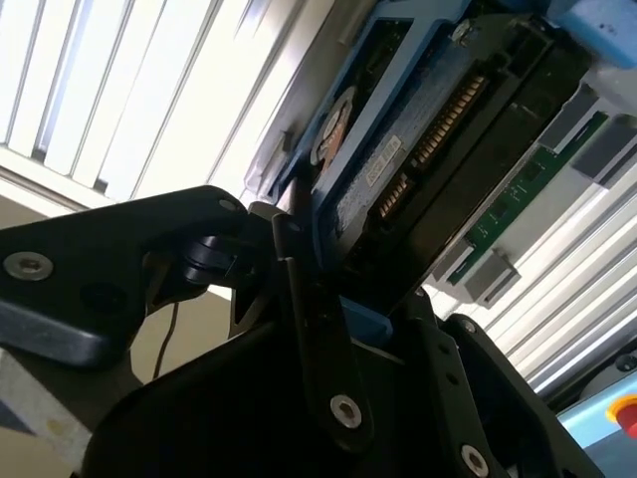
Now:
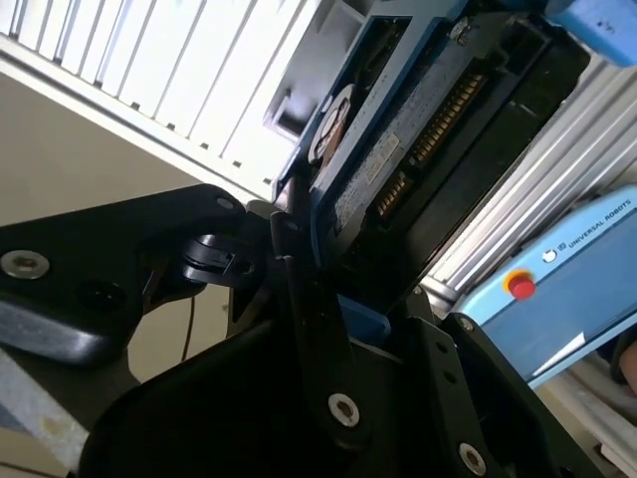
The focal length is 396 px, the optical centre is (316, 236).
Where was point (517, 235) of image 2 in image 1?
[621, 335]
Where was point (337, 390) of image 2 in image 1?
on the gripper
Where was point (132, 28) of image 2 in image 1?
[15, 31]
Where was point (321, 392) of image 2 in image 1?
on the gripper
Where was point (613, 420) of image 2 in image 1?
out of view
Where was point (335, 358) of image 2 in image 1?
on the gripper
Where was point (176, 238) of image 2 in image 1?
on the gripper
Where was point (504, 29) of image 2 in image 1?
on the gripper
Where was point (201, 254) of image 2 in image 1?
moved
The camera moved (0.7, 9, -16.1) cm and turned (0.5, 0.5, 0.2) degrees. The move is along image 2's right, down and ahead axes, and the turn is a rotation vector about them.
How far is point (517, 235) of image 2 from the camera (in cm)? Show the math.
Same point in image 1: (621, 335)
Lens distortion: small
With the camera's turn undone = (621, 335) rotated by (-0.5, -0.5, -0.2) degrees = (617, 337)
Disparity in y = 337 - 235 = 102 px
Pixels from centre = 337 - 236 = 101 px
Depth = (focal length * move down - pixels from centre * move ahead) / disparity = (396 * 9 - 101 * (-16.1)) / 102 = (3564 - (-1626.1)) / 102 = 5190.1 / 102 = 50.9 cm
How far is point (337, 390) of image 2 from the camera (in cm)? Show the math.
Same point in image 1: it moves with the camera, so can't triangulate
Estimated depth: about 7.3 cm
